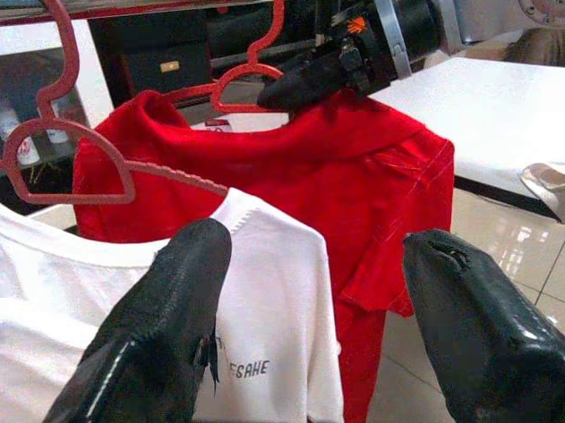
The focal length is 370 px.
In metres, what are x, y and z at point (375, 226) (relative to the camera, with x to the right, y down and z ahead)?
(0.086, 0.014, 0.337)

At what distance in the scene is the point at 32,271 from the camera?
0.254 metres

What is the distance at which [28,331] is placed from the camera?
0.193 m

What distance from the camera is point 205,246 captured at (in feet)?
0.275

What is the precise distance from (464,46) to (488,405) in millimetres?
235

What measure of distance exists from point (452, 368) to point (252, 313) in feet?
0.821

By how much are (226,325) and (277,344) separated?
0.053m

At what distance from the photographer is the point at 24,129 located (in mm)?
211

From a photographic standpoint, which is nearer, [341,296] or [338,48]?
[338,48]

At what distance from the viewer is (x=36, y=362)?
197 mm

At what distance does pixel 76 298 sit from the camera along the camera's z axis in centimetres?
26.5

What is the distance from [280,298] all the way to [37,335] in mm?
169

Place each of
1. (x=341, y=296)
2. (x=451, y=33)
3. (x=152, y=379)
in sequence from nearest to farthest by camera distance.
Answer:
(x=152, y=379) < (x=451, y=33) < (x=341, y=296)

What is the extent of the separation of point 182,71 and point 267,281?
0.809 metres

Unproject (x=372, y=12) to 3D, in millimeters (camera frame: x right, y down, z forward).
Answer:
(56, -124, 225)

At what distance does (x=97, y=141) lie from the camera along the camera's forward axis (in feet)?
0.699

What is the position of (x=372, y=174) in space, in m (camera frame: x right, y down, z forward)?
(0.077, -0.032, 0.315)

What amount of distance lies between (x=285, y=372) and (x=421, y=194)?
8.19 inches

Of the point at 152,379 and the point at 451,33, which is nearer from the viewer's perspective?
the point at 152,379

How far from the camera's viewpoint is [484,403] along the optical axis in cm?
6.4

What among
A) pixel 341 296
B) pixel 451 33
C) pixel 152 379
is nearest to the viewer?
pixel 152 379

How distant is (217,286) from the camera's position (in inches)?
3.56

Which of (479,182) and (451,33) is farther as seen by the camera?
(479,182)
